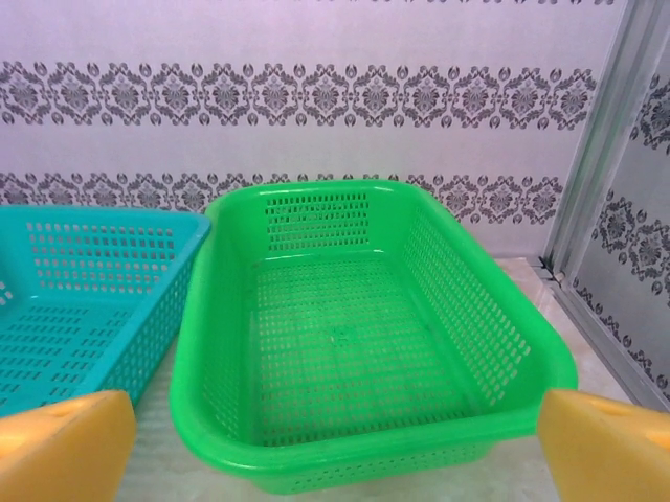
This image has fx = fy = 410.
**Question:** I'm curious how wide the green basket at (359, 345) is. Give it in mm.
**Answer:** Close to 267 millimetres.

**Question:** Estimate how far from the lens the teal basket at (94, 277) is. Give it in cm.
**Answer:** It's about 46 centimetres away.

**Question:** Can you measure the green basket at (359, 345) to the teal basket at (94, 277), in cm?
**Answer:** I get 31 centimetres.

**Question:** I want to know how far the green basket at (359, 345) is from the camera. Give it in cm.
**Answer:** Close to 41 centimetres.

